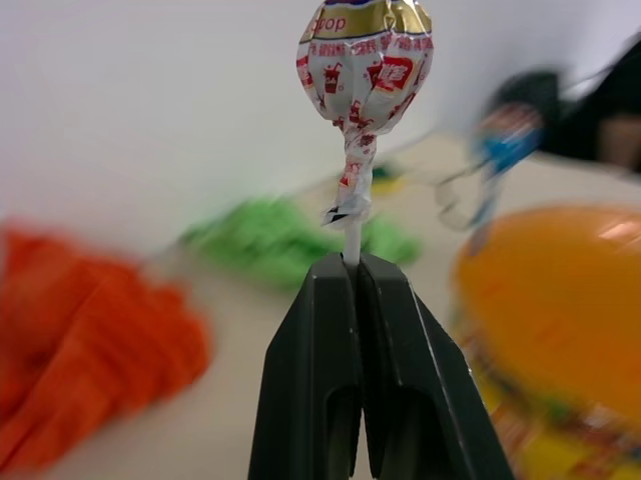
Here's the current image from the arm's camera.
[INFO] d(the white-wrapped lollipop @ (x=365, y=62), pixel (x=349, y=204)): 3.2 cm
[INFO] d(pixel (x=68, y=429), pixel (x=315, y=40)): 34.8 cm
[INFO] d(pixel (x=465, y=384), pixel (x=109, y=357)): 34.9 cm
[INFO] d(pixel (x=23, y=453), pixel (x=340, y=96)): 36.0 cm
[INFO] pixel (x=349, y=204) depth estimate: 9.4 cm
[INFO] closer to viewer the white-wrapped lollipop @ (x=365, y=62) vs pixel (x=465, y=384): Pixel (x=465, y=384)
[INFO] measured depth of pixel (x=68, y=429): 30.5 cm
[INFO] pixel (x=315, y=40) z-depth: 9.3 cm
